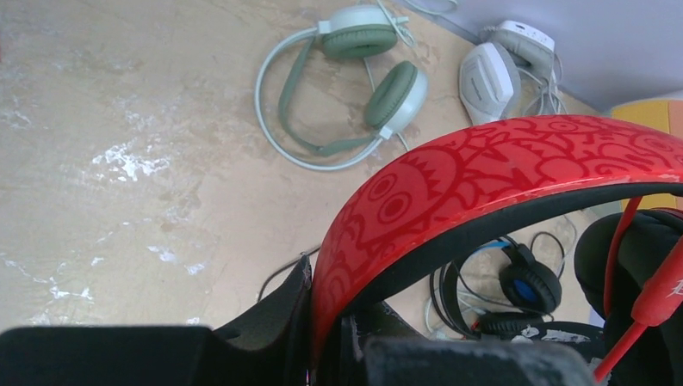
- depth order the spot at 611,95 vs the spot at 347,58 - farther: the spot at 611,95
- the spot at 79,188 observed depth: 42.6 cm
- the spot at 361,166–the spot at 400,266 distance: 47.7 cm
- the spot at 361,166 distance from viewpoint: 55.8 cm
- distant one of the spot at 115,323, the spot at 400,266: the spot at 115,323
